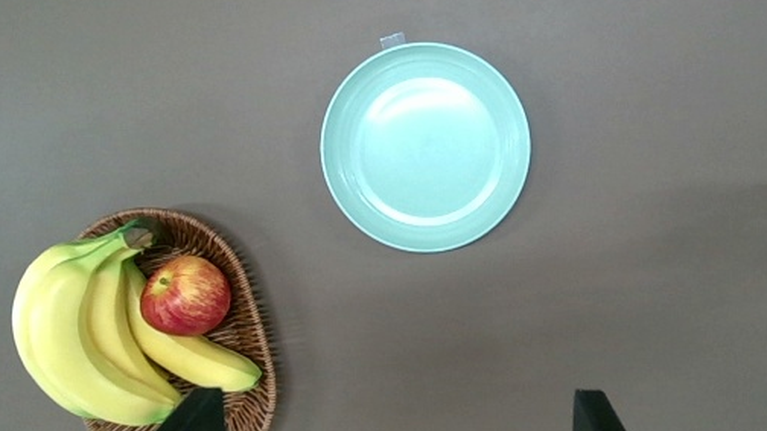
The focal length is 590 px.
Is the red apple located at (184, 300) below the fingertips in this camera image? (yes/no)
No.

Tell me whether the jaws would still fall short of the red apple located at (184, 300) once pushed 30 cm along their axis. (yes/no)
yes

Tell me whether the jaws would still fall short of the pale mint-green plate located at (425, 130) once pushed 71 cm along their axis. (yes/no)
no

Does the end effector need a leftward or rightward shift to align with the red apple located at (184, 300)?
To reach the red apple located at (184, 300), the hand has to go left.

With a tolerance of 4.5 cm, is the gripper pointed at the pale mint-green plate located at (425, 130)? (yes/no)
no

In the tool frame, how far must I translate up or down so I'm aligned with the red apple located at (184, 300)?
The gripper's vertical error to the red apple located at (184, 300), expressed in its own frame, is 8.0 cm down.

